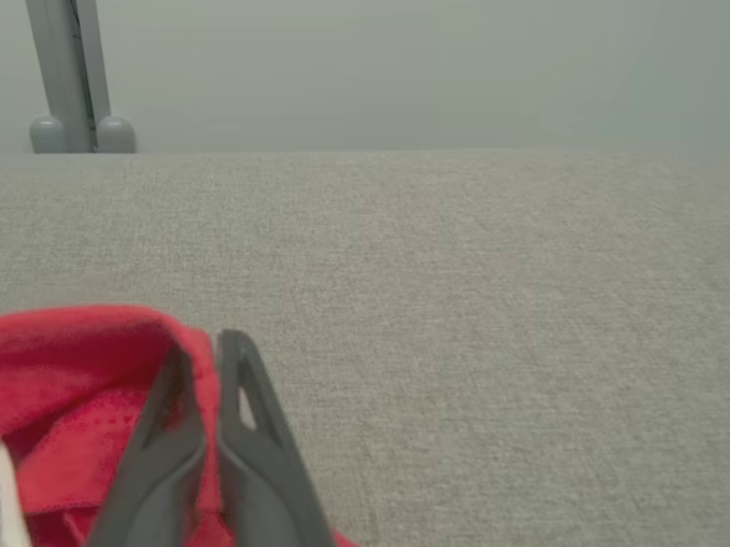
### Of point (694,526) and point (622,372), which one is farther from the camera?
point (622,372)

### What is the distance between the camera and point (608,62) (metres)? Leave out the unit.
0.671

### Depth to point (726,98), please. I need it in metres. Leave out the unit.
0.722

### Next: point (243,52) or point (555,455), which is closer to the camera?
point (555,455)

